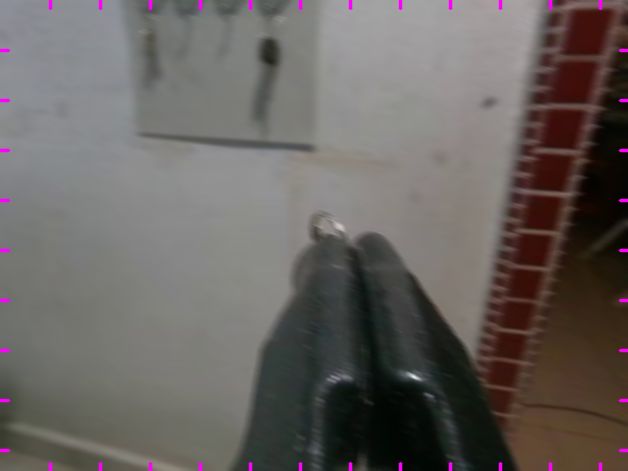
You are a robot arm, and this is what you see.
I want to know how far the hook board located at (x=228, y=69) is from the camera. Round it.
52 cm
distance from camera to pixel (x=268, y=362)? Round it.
6 cm
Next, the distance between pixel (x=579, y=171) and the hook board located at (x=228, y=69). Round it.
44 cm
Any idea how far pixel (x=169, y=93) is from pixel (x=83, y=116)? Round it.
17 cm
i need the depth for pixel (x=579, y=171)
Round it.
43 cm
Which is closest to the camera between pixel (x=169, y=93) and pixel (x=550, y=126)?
pixel (x=550, y=126)
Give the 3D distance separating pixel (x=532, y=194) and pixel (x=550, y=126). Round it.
8 cm
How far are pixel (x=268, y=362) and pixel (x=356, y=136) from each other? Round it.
47 cm
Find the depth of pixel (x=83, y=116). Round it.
62 cm
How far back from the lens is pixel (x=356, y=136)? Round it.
51 cm
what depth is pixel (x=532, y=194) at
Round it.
45 cm
